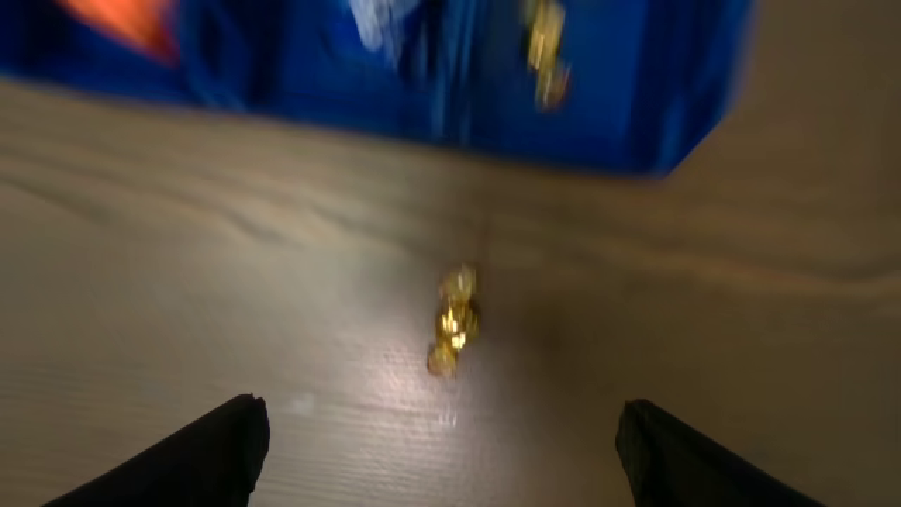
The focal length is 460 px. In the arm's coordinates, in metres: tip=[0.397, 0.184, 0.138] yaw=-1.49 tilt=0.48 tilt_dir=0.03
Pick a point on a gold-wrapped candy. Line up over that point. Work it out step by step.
Gold-wrapped candy: pixel (455, 323)
Where the gripper would land: (444, 309)
Offset right in the image ≈ 0.006 m
Offset up in the image ≈ -0.007 m
Image right, in the arm's axes = (cos(yaw), sin(yaw)) = (cos(-1.49), sin(-1.49)) = (0.081, -0.997)
Image up, in the arm's axes = (-sin(yaw), cos(yaw)) = (0.997, 0.081)
Move = offset right · image right + offset up · image up = 0.006 · (0.081, -0.997) + (-0.007) · (0.997, 0.081) = (-0.006, -0.007) m
New position = tip + move = (0.397, 0.184) + (-0.006, -0.007) = (0.391, 0.177) m
Distance to move = √((-0.006)² + (-0.007)²) = 0.009 m
Already lined up (within 0.02 m)? 0.009 < 0.02, so yes
